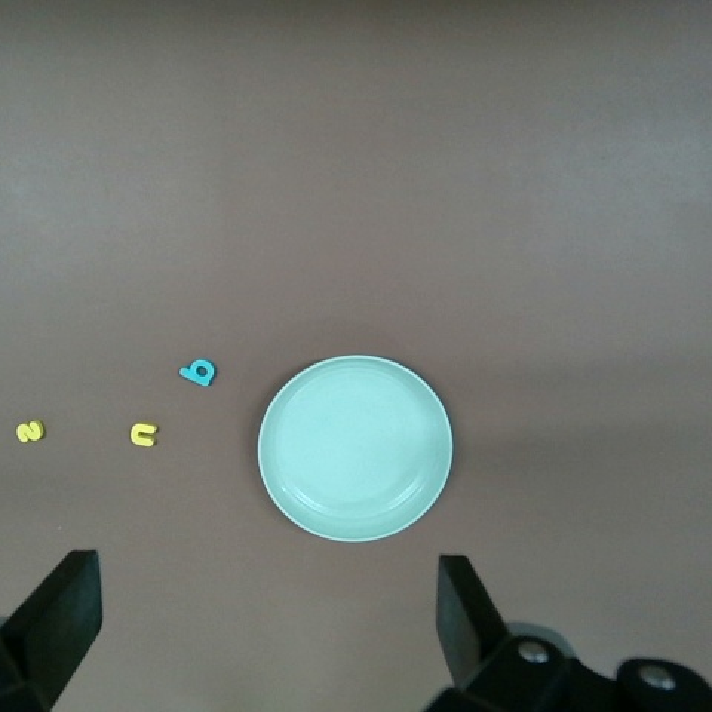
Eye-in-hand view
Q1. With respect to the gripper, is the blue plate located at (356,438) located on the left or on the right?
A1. right

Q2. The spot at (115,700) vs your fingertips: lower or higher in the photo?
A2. Lower.

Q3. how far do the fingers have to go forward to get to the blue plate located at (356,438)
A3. 433mm.

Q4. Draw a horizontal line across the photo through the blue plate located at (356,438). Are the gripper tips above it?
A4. No.

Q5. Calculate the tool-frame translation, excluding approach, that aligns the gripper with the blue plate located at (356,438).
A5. Right: 62mm, down: 75mm.

